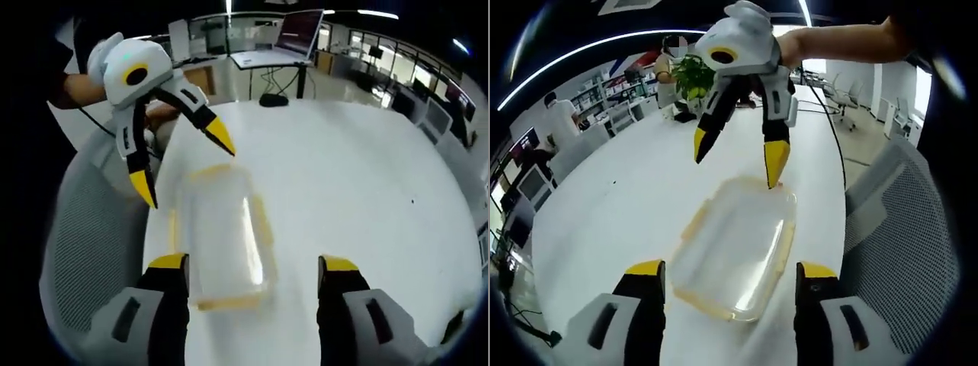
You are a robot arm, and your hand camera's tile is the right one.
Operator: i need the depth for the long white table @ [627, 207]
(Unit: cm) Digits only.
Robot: 31.9
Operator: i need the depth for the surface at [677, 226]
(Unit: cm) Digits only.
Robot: 26.9
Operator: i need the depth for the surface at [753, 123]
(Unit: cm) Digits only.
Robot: 55.8
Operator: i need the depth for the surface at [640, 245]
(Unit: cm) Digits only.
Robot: 24.3
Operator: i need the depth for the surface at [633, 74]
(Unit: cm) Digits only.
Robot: 268.8
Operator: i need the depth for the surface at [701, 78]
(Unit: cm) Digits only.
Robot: 58.1
